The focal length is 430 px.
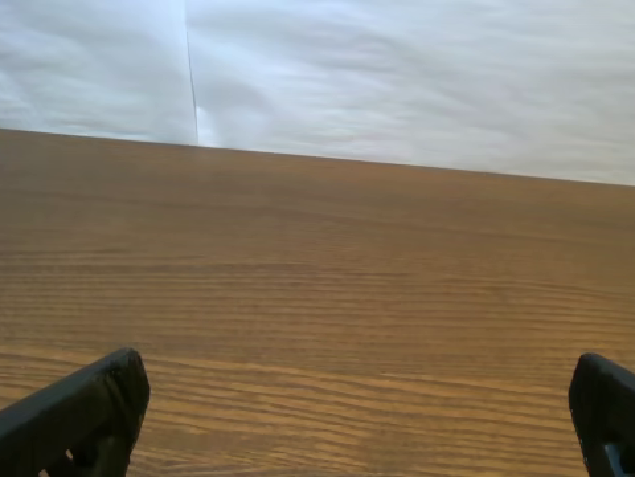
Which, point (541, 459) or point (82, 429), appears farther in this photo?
point (541, 459)

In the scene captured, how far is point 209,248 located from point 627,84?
56.2 cm

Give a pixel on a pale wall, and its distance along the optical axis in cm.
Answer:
(465,80), 55.3 cm

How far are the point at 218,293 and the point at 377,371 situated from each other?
0.508 ft

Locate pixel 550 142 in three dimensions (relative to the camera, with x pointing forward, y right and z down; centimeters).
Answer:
(58.6, 33.1, -13.6)

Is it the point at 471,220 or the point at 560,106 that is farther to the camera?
the point at 560,106

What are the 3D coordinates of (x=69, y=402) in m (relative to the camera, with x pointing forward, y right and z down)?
(0.080, -0.043, 0.029)

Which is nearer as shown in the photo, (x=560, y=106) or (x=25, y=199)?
(x=25, y=199)

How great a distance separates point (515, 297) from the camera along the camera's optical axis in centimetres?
38.9

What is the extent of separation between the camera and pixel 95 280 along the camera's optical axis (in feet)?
1.286

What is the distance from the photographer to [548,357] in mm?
328

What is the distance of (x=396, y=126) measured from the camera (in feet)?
1.968

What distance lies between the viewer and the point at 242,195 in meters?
0.532

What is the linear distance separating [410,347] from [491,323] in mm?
81

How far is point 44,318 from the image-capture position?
1.155 feet

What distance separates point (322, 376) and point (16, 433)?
0.254 meters

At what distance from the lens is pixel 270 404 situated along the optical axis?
289 millimetres

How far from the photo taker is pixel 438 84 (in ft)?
1.840
